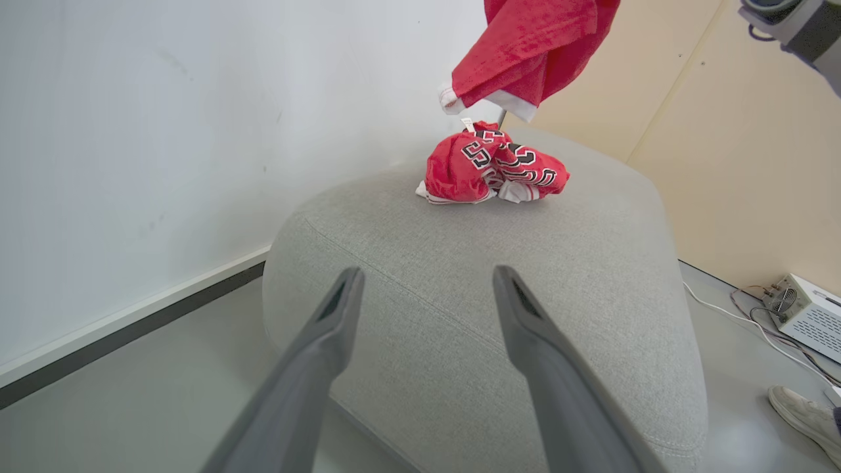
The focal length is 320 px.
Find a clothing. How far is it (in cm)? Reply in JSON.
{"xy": [483, 166], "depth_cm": 40.2}
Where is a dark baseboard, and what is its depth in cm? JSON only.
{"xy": [89, 353], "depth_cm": 47.9}
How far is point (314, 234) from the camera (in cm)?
39.4
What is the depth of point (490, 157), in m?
0.420
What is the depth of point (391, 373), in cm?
35.6
